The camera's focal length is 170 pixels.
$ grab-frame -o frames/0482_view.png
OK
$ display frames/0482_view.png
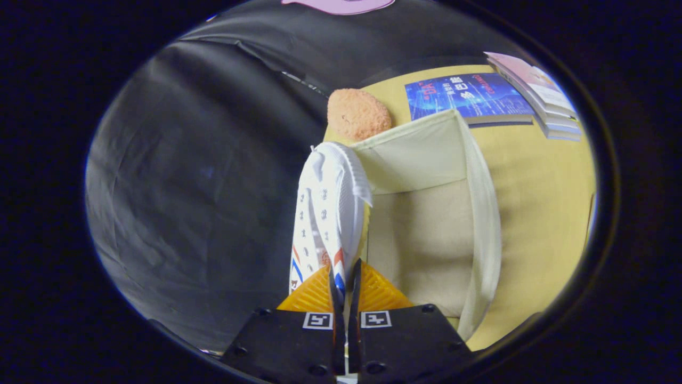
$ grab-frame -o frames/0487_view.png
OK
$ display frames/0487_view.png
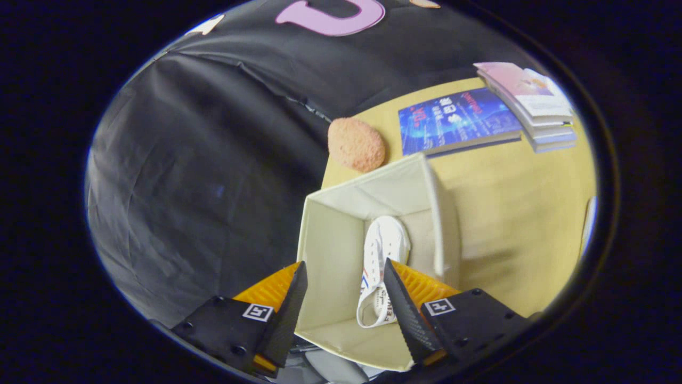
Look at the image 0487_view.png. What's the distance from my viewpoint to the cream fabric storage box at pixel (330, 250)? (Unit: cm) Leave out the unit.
27.7
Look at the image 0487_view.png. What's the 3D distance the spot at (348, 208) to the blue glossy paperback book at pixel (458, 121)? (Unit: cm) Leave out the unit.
30.4
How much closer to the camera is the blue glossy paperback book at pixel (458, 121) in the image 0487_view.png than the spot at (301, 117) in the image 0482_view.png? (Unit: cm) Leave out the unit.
38.1
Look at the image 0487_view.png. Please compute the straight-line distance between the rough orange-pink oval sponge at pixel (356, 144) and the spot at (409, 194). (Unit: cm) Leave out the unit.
21.5
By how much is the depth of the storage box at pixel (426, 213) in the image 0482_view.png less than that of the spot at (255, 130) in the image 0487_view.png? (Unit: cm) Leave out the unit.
31.1
